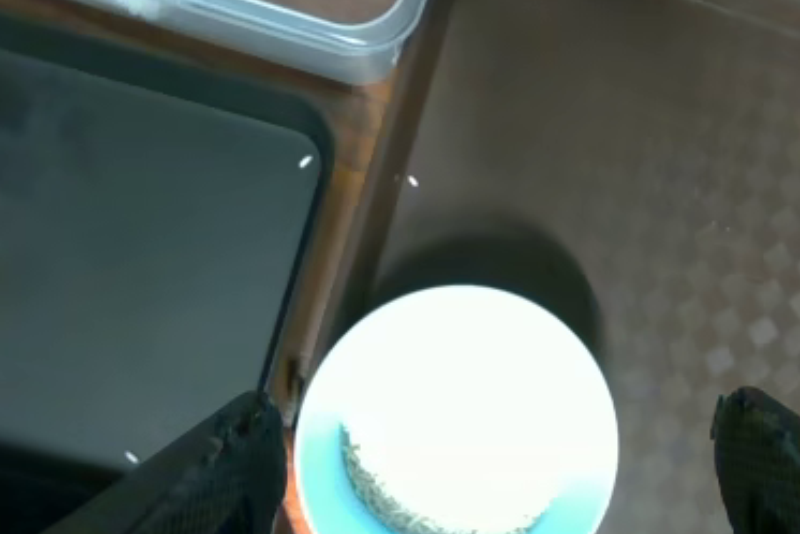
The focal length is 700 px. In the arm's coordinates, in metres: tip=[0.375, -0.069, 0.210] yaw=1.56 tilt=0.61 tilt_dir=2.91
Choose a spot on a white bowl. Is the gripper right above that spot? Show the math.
White bowl: pixel (462, 344)
Going straight down, the gripper lands at: (419, 326)
Error right in the image ≈ 0.019 m
Error up in the image ≈ -0.009 m
Image right, in the arm's axes = (cos(yaw), sin(yaw)) = (cos(1.56), sin(1.56)) = (0.011, 1.000)
Image up, in the arm's axes = (-sin(yaw), cos(yaw)) = (-1.000, 0.011)
Move = error right × image right + error up × image up = 0.019 × (0.011, 1.000) + (-0.009) × (-1.000, 0.011) = (0.009, 0.019) m
New position = tip + move = (0.375, -0.069) + (0.009, 0.019) = (0.384, -0.050) m
Distance to move = √(0.009² + 0.019²) = 0.021 m
Lined up (within 0.02 m)? 0.021 ≥ 0.02, so no
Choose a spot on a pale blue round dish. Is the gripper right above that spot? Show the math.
Pale blue round dish: pixel (578, 515)
Going straight down, the gripper lands at: (419, 326)
Error right in the image ≈ 0.063 m
Error up in the image ≈ -0.072 m
Image right, in the arm's axes = (cos(yaw), sin(yaw)) = (cos(1.56), sin(1.56)) = (0.011, 1.000)
Image up, in the arm's axes = (-sin(yaw), cos(yaw)) = (-1.000, 0.011)
Move = error right × image right + error up × image up = 0.063 × (0.011, 1.000) + (-0.072) × (-1.000, 0.011) = (0.073, 0.062) m
New position = tip + move = (0.375, -0.069) + (0.073, 0.062) = (0.448, -0.007) m
Distance to move = √(0.073² + 0.062²) = 0.096 m
Lined up (within 0.02 m)? 0.096 ≥ 0.02, so no
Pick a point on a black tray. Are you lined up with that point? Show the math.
Black tray: pixel (63, 183)
Going straight down, the gripper lands at: (419, 326)
Error right in the image ≈ -0.152 m
Error up in the image ≈ 0.057 m
Image right, in the arm's axes = (cos(yaw), sin(yaw)) = (cos(1.56), sin(1.56)) = (0.011, 1.000)
Image up, in the arm's axes = (-sin(yaw), cos(yaw)) = (-1.000, 0.011)
Move = error right × image right + error up × image up = -0.152 × (0.011, 1.000) + 0.057 × (-1.000, 0.011) = (-0.059, -0.151) m
New position = tip + move = (0.375, -0.069) + (-0.059, -0.151) = (0.316, -0.220) m
Distance to move = √((-0.059)² + (-0.151)²) = 0.162 m
Lined up (within 0.02 m)? 0.162 ≥ 0.02, so no
